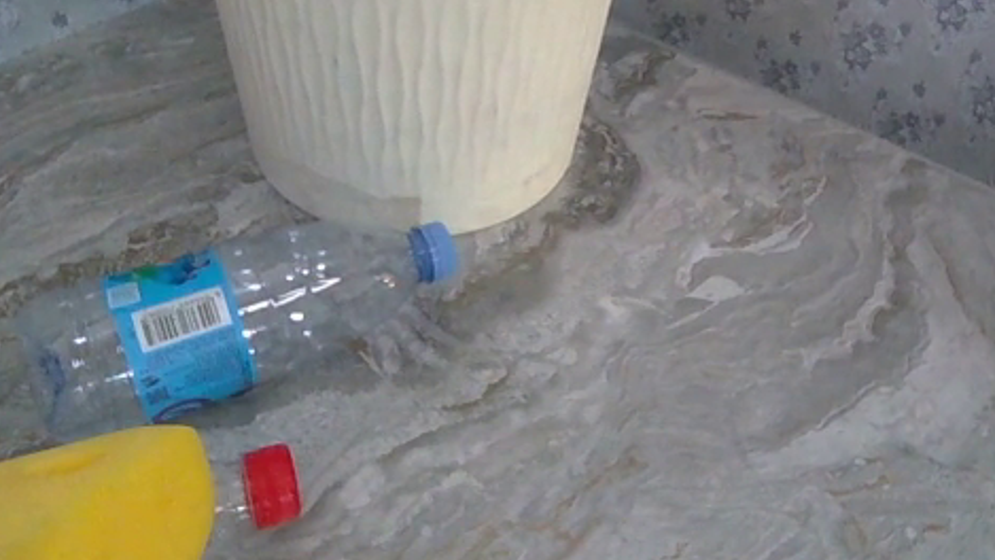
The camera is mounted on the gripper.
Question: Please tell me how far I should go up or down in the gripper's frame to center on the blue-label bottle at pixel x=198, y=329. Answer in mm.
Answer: Down by 152 mm.

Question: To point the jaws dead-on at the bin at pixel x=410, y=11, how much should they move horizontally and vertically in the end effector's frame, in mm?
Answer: Left by 99 mm / down by 33 mm.

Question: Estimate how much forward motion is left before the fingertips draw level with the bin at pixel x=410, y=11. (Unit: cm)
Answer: 31.5 cm.

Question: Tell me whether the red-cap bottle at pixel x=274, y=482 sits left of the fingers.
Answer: Yes.

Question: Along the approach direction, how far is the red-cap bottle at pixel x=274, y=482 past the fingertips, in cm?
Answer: 17.6 cm.

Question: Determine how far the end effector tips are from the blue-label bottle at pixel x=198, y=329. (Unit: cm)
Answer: 33.0 cm.

